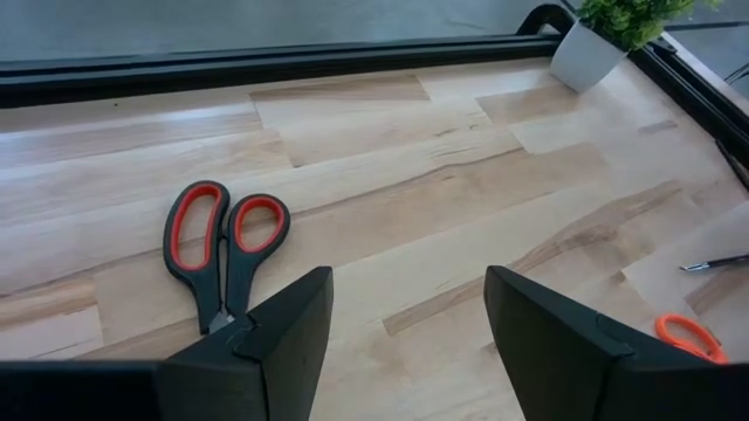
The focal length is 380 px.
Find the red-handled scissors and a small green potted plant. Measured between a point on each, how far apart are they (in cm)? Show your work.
Red-handled scissors: pixel (199, 275), depth ≈ 22.2 cm
Small green potted plant: pixel (620, 23), depth ≈ 39.8 cm
Gap in the image plane ≈ 43.4 cm
Depth gap = 39.8 - 22.2 = 17.6 cm
Straight-line distance = √(gap in the image plane² + depth gap²) = √(43.4² + 17.6²) = 46.8 cm
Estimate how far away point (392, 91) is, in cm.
37.7
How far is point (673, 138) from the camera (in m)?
0.49
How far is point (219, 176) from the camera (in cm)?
27.1
